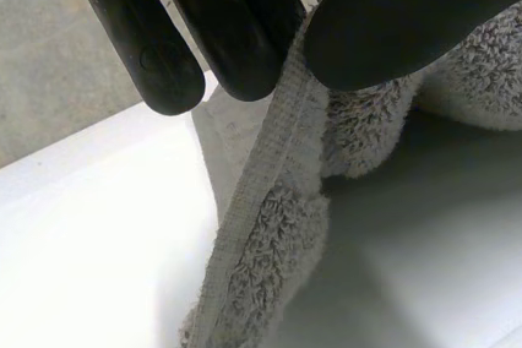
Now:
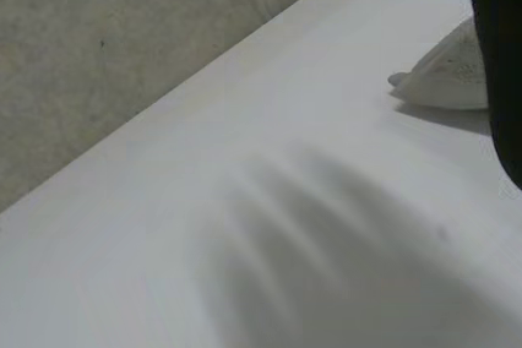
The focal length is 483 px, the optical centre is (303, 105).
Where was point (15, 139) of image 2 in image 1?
[69, 80]
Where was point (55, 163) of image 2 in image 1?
[101, 112]
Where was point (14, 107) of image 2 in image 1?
[74, 49]
